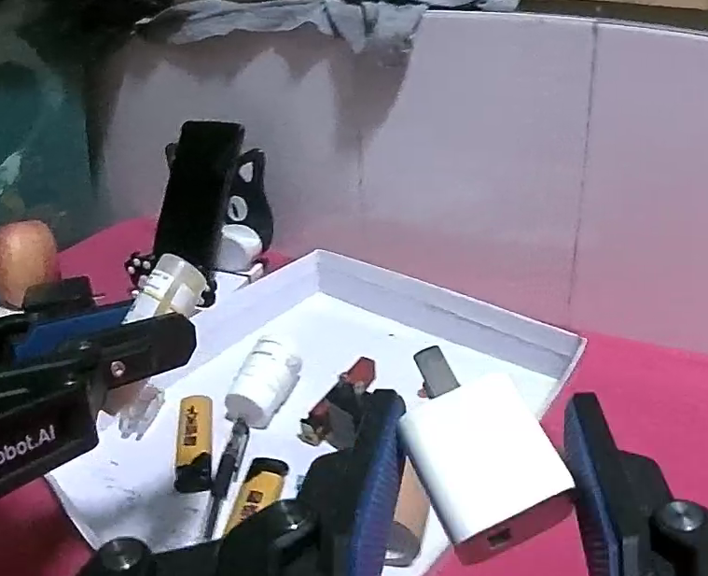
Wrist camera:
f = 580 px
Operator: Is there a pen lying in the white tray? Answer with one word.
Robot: Yes
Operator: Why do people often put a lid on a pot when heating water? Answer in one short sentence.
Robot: A lid keeps the heat in so the water boils faster.
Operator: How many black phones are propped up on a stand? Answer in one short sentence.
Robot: There is one black phone on a stand.
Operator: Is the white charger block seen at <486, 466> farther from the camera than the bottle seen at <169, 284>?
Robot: Nope.
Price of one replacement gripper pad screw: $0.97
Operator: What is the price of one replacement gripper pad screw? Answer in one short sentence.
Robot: One replacement gripper pad screw costs $0.97.
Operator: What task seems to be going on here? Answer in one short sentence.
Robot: Robot grippers seem to be moving small objects into or out of a shallow box.
